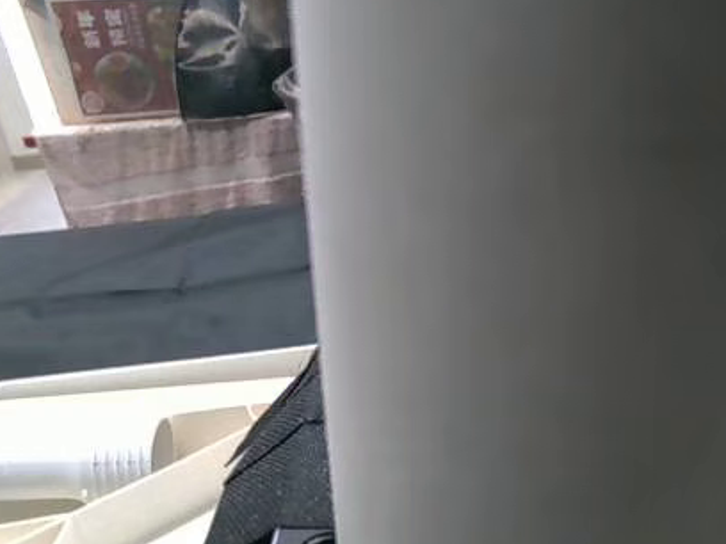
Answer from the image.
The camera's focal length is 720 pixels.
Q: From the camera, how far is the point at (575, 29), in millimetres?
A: Roughly 36 millimetres.
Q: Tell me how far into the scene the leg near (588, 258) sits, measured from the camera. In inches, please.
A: Its depth is about 1.6 inches.
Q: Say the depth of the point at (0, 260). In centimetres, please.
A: 71.0 centimetres or so.
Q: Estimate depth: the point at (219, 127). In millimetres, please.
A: It's 1085 millimetres away.
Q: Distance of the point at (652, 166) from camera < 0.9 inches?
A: Nope.
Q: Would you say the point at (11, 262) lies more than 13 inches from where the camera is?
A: Yep.
